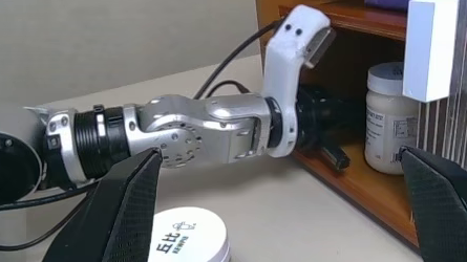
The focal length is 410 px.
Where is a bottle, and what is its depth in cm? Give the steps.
Location: (391, 111)
Edges: (389, 173), (394, 62)
Span in the image = sqrt((394 - 389)^2 + (173 - 62)^2) = 111 px
True span: about 9.5 cm
Distance from the camera = focal length * true span / span in the image = 410 * 9.5 / 111 = 35.1 cm
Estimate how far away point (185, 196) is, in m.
0.408
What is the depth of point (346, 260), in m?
0.310
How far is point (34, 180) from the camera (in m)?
0.296
